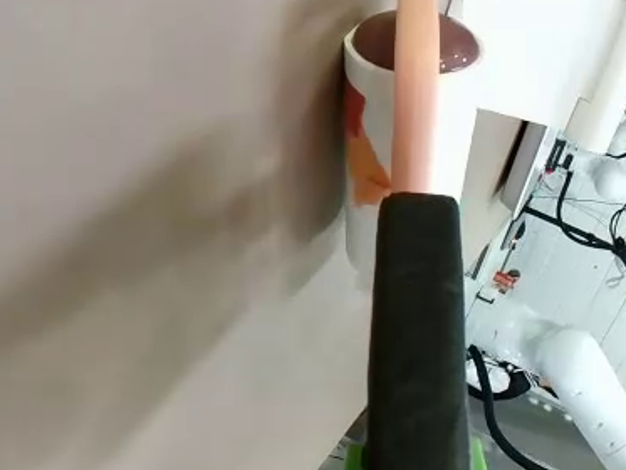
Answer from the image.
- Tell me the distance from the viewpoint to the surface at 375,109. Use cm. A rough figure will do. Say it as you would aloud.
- Nineteen centimetres.
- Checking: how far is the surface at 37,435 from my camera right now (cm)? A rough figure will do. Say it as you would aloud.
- Fourteen centimetres.
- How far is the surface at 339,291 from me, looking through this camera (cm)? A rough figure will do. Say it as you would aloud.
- Thirty-two centimetres.
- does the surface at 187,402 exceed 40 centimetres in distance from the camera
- No.
